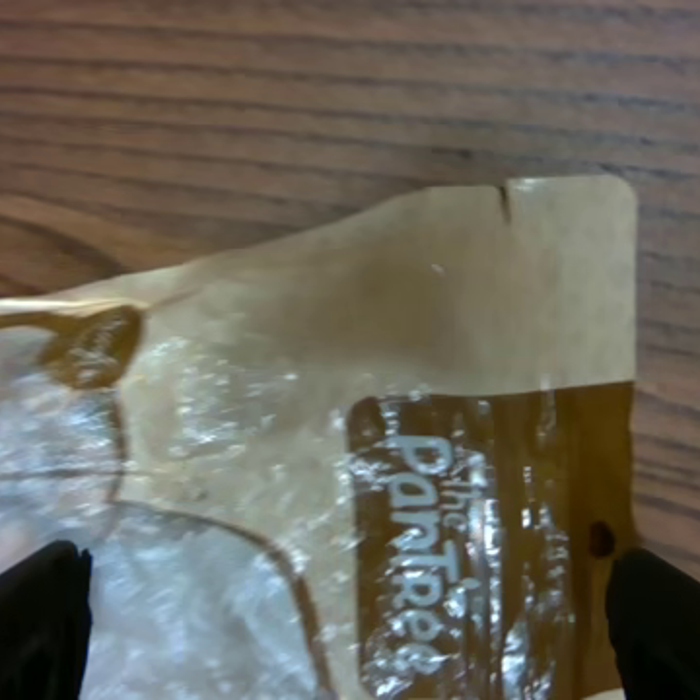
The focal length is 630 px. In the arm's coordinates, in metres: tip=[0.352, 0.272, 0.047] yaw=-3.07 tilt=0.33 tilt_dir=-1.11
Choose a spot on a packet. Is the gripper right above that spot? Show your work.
Packet: pixel (306, 417)
Going straight down, the gripper lands at: (387, 487)
Offset right in the image ≈ -0.017 m
Offset up in the image ≈ 0.015 m
Image right, in the arm's axes = (cos(yaw), sin(yaw)) = (cos(-3.07), sin(-3.07)) = (-0.997, -0.072)
Image up, in the arm's axes = (-sin(yaw), cos(yaw)) = (0.072, -0.997)
Move = offset right * image right + offset up * image up = -0.017 * (-0.997, -0.072) + 0.015 * (0.072, -0.997) = (0.018, -0.014) m
Goal = tip + move = (0.352, 0.272) + (0.018, -0.014) = (0.370, 0.258) m
Length of the move = sqrt(0.018^2 + (-0.014)^2) = 0.023 m
Lined up (within 0.02 m)? 0.023 >= 0.02, so no
